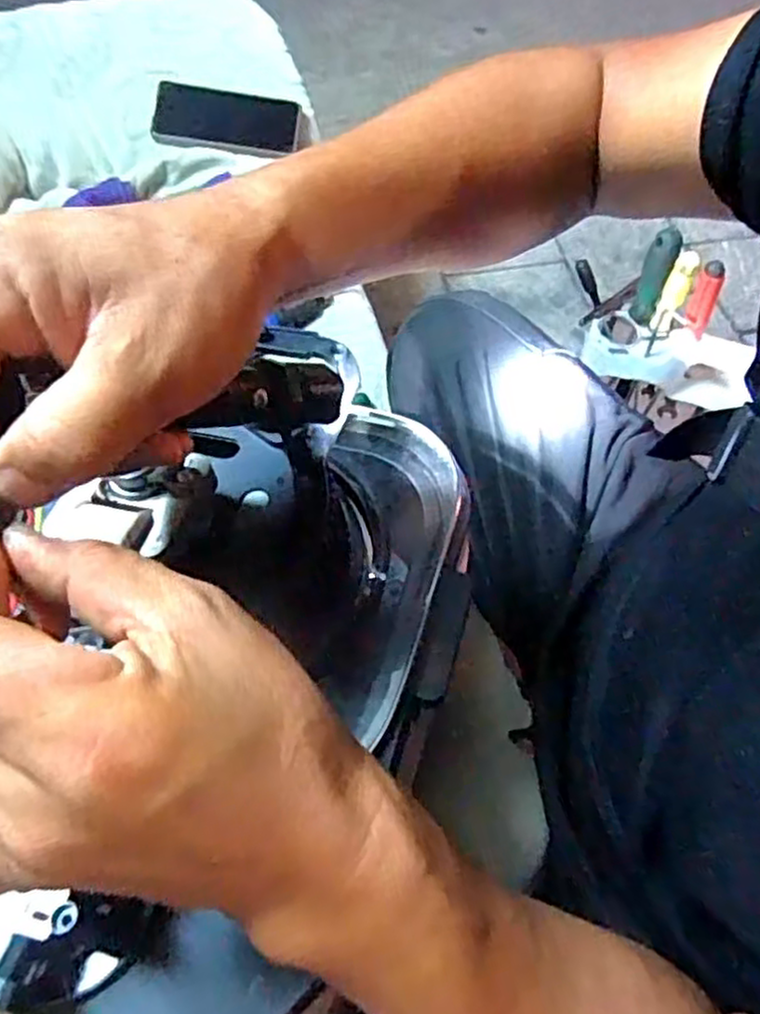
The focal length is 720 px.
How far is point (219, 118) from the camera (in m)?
0.846
